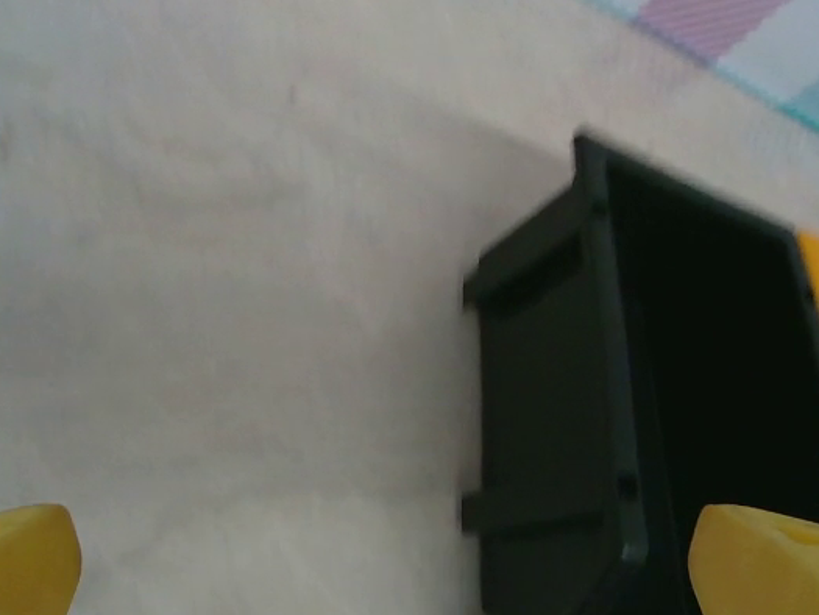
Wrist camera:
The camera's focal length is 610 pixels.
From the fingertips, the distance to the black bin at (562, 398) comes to 0.119m.
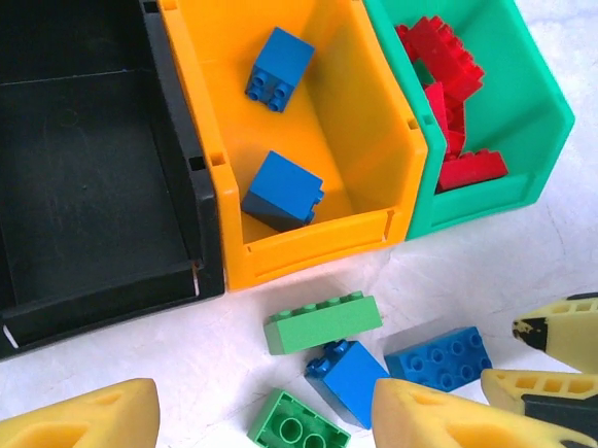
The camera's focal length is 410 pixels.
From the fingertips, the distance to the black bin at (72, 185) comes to 0.206m.
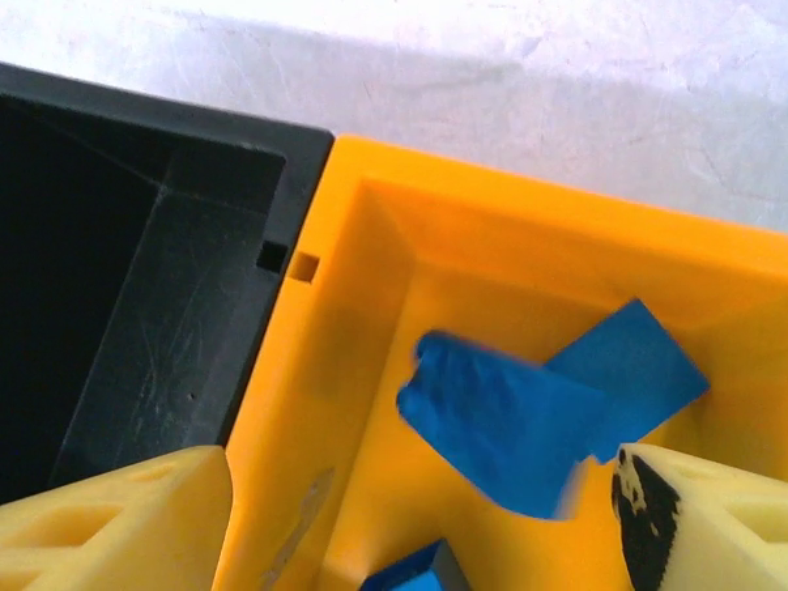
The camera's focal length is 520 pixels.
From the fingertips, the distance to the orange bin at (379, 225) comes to 0.072m.
